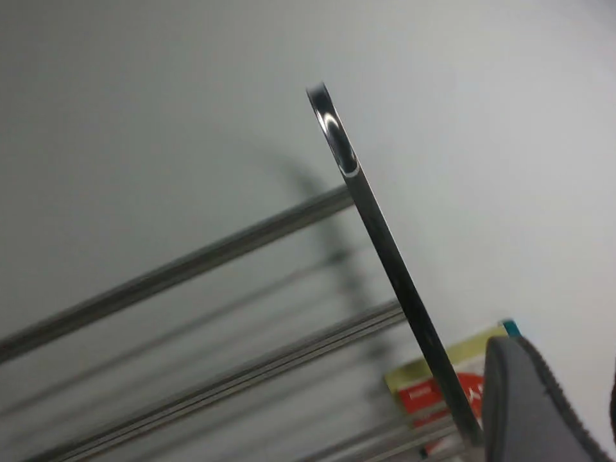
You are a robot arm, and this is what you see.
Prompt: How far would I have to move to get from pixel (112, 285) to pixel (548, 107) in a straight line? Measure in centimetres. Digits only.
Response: 91.8

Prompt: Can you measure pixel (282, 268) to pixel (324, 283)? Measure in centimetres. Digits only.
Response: 8.5

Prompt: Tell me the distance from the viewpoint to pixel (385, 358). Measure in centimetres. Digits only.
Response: 108.4

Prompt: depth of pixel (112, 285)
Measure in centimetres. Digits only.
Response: 117.2

